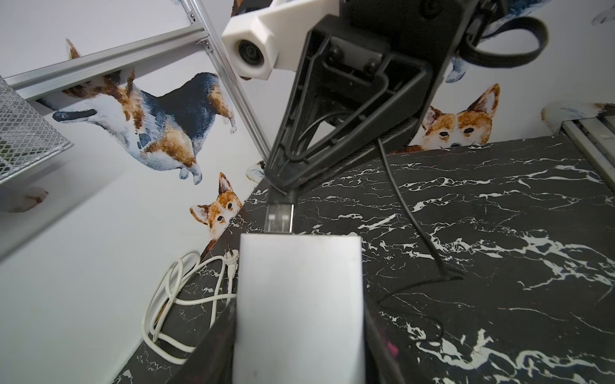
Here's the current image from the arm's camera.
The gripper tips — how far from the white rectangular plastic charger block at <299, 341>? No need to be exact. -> 1 inch.
